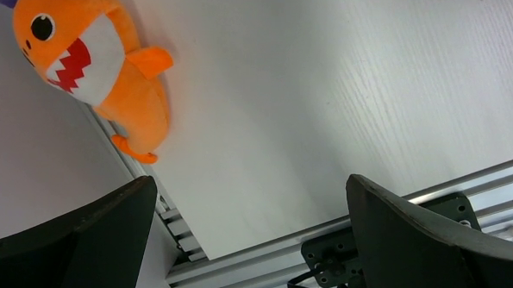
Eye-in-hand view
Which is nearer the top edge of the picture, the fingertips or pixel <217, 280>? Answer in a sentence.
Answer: The fingertips are nearer the top of the picture than pixel <217, 280>.
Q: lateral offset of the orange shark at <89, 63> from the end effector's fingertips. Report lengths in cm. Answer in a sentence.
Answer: The side-to-side move that centers the gripper on the orange shark at <89, 63> is 14.5 cm to the left.
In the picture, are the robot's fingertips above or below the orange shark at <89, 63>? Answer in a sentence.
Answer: In the picture, the robot's fingertips are below the orange shark at <89, 63>.
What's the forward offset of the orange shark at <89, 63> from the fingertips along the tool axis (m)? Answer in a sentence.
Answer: The forward offset of the orange shark at <89, 63> from the gripper's fingertips along the gripper's pointing direction is 0.165 m.
